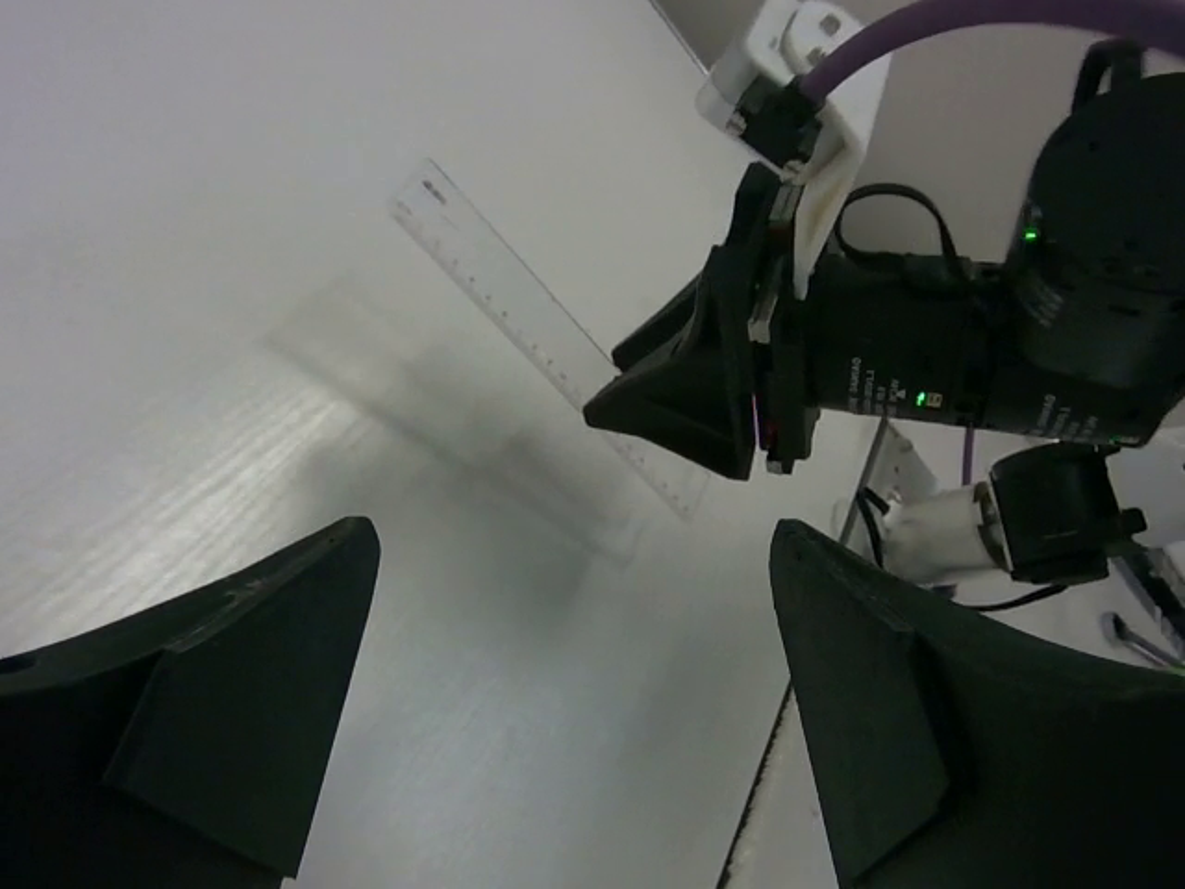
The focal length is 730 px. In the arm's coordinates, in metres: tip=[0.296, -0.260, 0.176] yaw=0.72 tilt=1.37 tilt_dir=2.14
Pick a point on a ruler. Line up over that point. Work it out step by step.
Ruler: at (430, 204)
Going straight down, the gripper lands at: (319, 650)
Error right in the picture ≈ 0.017 m
Error up in the picture ≈ 0.224 m
Picture right, in the arm's axes = (cos(yaw), sin(yaw)) = (cos(0.72), sin(0.72)) = (0.752, 0.659)
Picture up, in the arm's axes = (-sin(yaw), cos(yaw)) = (-0.659, 0.752)
Move = error right × picture right + error up × picture up = 0.017 × (0.752, 0.659) + 0.224 × (-0.659, 0.752) = (-0.135, 0.180) m
Goal = tip + move = (0.296, -0.260) + (-0.135, 0.180) = (0.161, -0.080) m
Distance to move = √((-0.135)² + 0.180²) = 0.225 m
Already lined up (within 0.02 m)? 0.225 ≥ 0.02, so no
